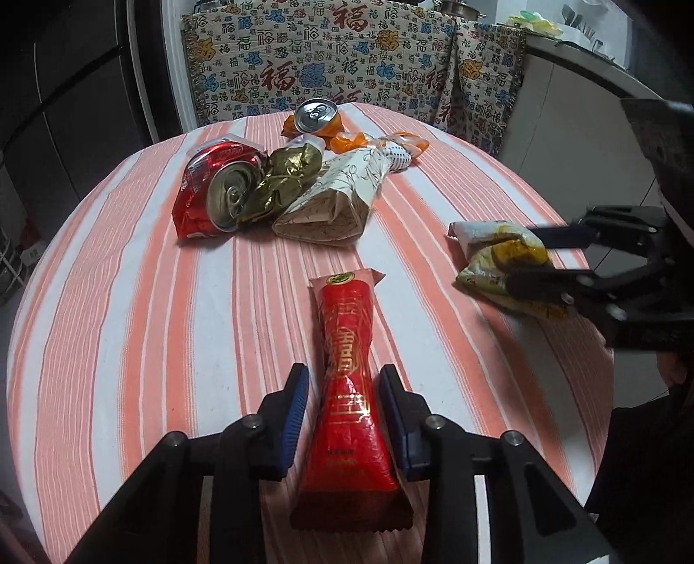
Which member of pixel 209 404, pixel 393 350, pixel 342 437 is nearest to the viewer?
pixel 342 437

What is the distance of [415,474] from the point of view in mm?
64

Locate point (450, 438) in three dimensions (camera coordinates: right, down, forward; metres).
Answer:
(0.033, 0.042, 0.068)

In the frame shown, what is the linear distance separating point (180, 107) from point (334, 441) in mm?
1000

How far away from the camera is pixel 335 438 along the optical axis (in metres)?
0.085

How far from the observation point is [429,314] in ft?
0.488

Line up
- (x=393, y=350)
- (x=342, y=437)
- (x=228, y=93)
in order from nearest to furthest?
1. (x=342, y=437)
2. (x=393, y=350)
3. (x=228, y=93)

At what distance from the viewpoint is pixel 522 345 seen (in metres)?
0.138

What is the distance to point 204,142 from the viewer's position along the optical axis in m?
0.300

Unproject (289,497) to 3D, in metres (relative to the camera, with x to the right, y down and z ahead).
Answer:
(-0.023, 0.087, 0.091)

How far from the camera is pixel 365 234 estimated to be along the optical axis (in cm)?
18.7

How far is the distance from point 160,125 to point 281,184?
88.9 cm

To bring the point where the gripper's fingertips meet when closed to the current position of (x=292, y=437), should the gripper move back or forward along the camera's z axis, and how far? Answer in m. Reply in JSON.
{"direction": "back", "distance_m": 0.046}

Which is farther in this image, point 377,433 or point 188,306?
point 188,306

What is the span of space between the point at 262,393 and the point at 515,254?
0.502 feet

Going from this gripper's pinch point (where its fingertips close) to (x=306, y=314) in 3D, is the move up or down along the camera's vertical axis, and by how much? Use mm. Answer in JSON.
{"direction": "up", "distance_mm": 26}

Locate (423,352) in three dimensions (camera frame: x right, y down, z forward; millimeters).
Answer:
(43, 28, 134)

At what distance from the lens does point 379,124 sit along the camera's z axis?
1.078 feet

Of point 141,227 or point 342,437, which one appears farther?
point 141,227

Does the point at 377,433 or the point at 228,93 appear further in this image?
the point at 228,93

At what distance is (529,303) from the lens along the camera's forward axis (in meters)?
0.120

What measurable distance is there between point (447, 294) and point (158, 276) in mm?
200

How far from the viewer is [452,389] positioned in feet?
0.396

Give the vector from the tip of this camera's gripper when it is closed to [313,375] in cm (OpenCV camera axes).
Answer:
(-1.3, 0.3, -0.5)

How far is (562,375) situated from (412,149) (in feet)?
0.807

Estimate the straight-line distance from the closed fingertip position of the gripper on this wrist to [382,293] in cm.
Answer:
5.2

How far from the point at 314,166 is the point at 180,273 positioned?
4.83 inches
